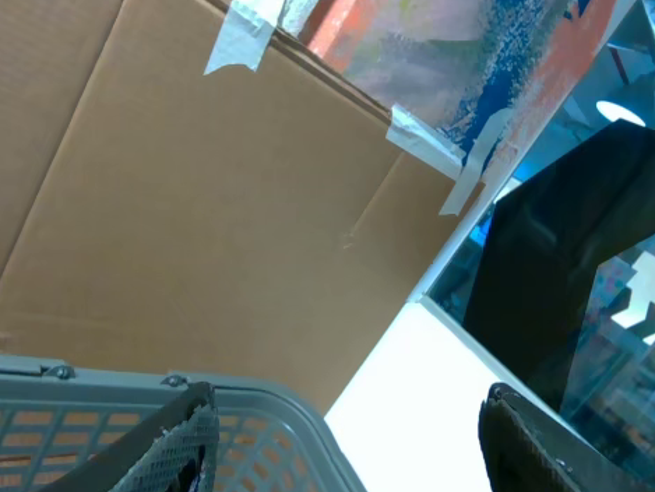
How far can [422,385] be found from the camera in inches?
30.75

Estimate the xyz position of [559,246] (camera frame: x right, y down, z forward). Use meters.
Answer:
(0.378, 0.001, 0.721)

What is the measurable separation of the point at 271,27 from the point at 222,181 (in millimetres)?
167

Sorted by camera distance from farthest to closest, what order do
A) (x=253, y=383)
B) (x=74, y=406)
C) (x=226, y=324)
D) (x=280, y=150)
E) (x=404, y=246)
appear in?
(x=404, y=246) → (x=226, y=324) → (x=280, y=150) → (x=253, y=383) → (x=74, y=406)

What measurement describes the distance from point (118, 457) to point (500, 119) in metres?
0.739

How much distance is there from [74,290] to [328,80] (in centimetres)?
35.5

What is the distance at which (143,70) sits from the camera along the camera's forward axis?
41.2 centimetres

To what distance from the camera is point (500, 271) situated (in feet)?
2.529

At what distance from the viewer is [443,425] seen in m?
0.740

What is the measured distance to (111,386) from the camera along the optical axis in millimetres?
383

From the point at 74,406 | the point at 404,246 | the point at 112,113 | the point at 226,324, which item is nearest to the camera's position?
the point at 74,406

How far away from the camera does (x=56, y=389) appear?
0.359m

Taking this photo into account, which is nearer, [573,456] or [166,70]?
[573,456]

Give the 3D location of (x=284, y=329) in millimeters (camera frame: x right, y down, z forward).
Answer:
(-64, 124, 680)

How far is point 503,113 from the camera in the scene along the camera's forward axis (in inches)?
27.38

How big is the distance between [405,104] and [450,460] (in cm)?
55.4

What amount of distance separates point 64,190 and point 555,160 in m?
0.721

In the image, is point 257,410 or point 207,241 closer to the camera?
point 257,410

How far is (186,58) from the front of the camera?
0.425 metres

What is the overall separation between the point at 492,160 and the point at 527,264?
7.27 inches

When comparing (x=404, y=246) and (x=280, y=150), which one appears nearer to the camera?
(x=280, y=150)

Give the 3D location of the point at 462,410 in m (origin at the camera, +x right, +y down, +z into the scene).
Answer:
(0.222, 0.269, 0.731)

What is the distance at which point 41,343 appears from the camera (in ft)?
1.623
